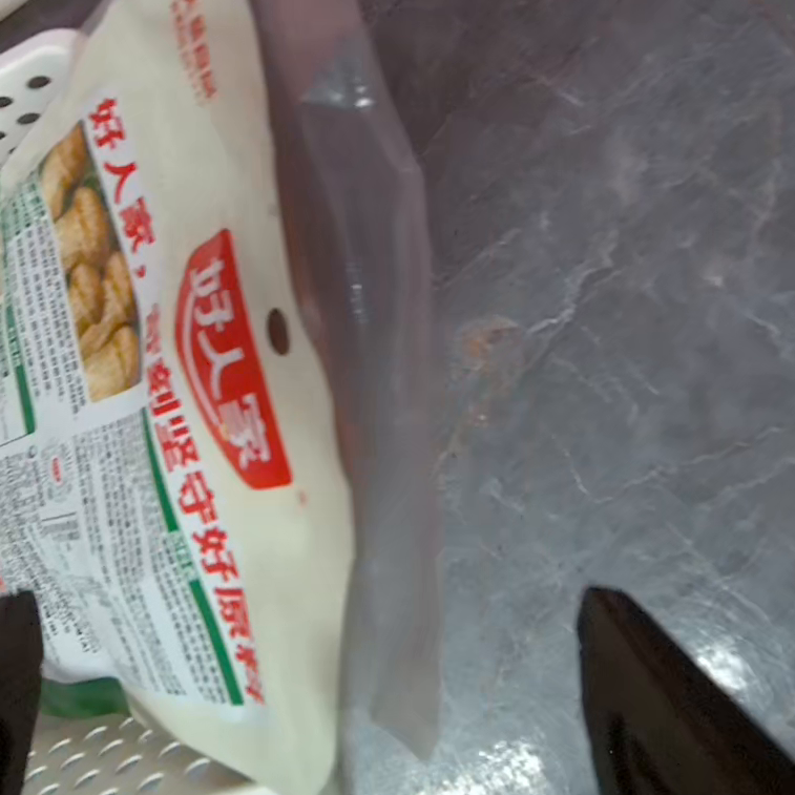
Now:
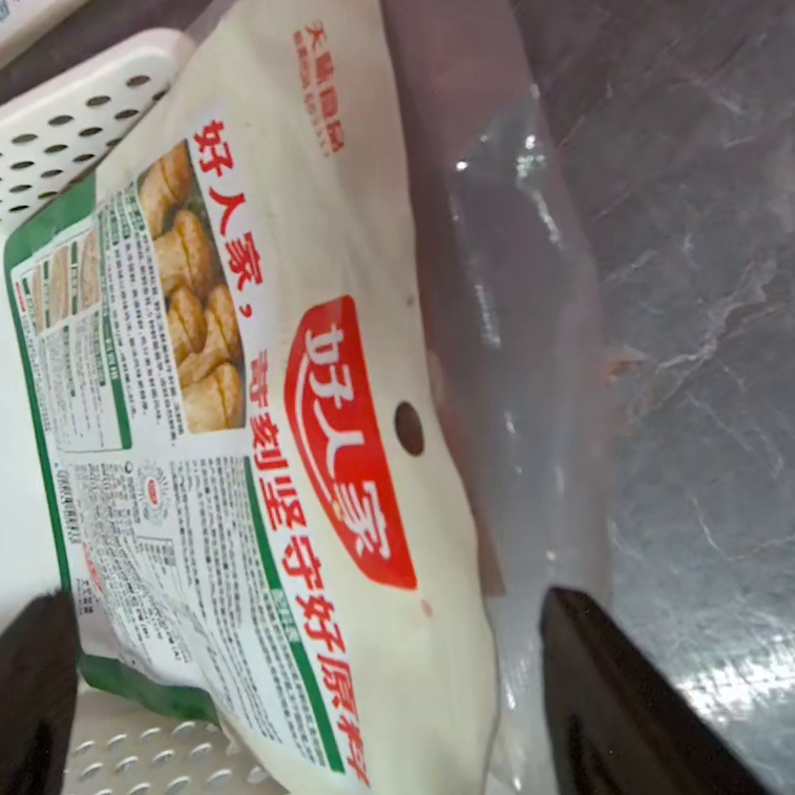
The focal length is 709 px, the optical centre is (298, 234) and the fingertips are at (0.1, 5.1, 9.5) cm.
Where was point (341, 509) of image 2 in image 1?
[227, 428]
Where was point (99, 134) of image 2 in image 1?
[2, 141]
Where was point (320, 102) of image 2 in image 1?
[195, 57]
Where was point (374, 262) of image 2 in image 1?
[244, 189]
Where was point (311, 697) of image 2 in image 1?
[210, 635]
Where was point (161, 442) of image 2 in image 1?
[64, 418]
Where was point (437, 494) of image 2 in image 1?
[302, 384]
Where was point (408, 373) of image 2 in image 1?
[274, 281]
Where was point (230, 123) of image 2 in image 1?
[120, 98]
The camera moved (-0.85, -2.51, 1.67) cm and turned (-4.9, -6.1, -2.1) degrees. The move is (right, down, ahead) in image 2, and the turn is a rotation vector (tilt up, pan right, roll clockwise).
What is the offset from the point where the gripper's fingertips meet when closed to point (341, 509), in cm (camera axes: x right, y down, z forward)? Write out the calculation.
In image 1: (227, 428)
Lens distortion: small
Without the rotation = (227, 428) rotated by (4.9, 6.1, 2.1) degrees = (298, 362)
Parallax in y = 362 − 509 = -147 px
Pixels from centre = 362 − 234 = 128 px
Depth = (focal length × move down − pixels from centre × move ahead) ÷ parallax = (709 × (-2.51) − 128 × 1.67) ÷ (-147) = (-1779.59 − 213.76) ÷ (-147) = -1993.35 ÷ (-147) = 13.6 cm
Right of the camera ≈ 0.8 cm
Down from the camera ≈ 4.9 cm
From the fingertips = (right, down, depth) − fingertips = (0.8, 4.9, 13.6) − (0.1, 5.1, 9.5) = (0.7, -0.2, 4.1) cm
If I closed now, would that point be between the fingertips? no
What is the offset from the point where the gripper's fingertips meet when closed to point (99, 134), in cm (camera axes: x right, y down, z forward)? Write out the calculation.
In image 1: (2, 141)
Lens distortion: small
Without the rotation = (2, 141) rotated by (4.9, 6.1, 2.1) degrees = (88, 74)
Parallax in y = 74 − 134 = -60 px
Pixels from centre = 74 − 234 = -160 px
Depth = (focal length × move down − pixels from centre × move ahead) ÷ parallax = (709 × (-2.51) − (-160) × 1.67) ÷ (-60) = (-1779.59 − (-267.2)) ÷ (-60) = -1512.39 ÷ (-60) = 25.2 cm
Right of the camera ≈ -7.1 cm
Down from the camera ≈ -3.3 cm
From the fingertips = (right, down, depth) − fingertips = (-7.1, -3.3, 25.2) − (0.1, 5.1, 9.5) = (-7.2, -8.4, 15.7) cm
If I closed now, would that point be between the fingertips? no
